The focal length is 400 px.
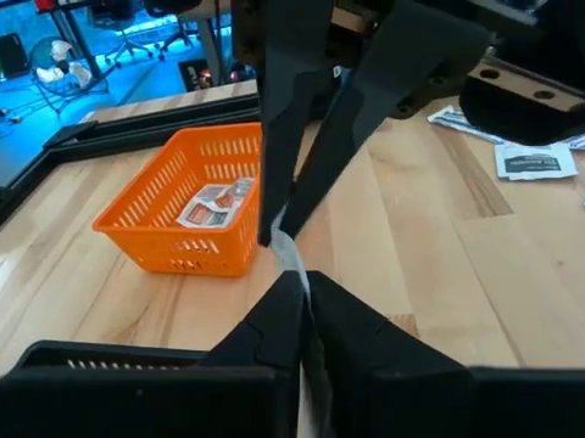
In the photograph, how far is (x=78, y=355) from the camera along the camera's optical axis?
0.641 feet

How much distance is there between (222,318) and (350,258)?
3.97 inches

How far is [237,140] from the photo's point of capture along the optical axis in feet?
1.243

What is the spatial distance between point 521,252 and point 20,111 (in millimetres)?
4425

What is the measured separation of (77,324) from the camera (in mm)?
284

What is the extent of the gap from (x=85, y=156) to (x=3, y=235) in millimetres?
161

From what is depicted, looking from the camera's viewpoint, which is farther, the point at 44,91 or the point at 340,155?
the point at 44,91

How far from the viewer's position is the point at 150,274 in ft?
1.033

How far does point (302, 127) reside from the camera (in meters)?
0.119

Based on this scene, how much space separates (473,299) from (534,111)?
0.148 meters

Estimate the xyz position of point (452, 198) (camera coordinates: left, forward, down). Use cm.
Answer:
(-12.8, 32.4, -1.6)

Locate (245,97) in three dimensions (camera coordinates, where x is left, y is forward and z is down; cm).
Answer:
(6.7, 55.5, -17.1)

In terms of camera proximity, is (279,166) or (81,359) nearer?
(279,166)

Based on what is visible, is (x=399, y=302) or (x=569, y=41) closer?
(x=569, y=41)

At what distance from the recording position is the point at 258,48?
0.389 feet

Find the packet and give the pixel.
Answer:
(288, 258)

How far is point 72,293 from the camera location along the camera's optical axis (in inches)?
12.30

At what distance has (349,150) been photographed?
0.403ft
